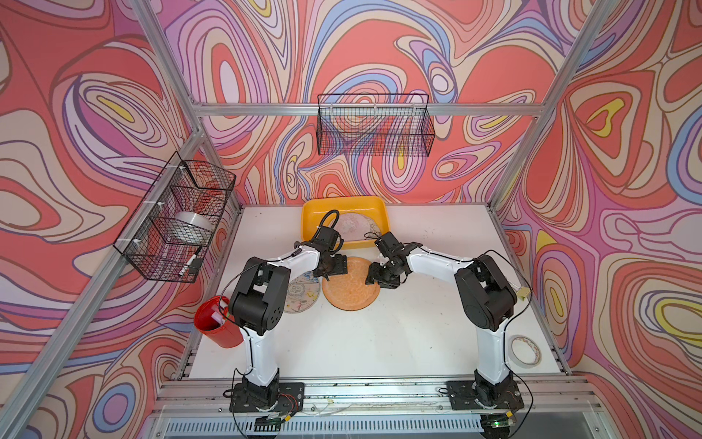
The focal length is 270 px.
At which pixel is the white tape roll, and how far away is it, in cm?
(525, 352), 82.3 cm
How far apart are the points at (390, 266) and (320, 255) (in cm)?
23.2
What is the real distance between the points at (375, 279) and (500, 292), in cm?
38.6
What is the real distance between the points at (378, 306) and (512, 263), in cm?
58.1
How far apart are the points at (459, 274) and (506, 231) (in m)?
0.80
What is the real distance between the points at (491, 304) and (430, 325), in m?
0.40
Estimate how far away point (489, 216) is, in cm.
119.4
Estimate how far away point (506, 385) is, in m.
0.65
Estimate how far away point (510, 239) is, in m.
1.16
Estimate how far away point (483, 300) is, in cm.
52.9
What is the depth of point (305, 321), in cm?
91.2
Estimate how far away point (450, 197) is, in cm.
124.8
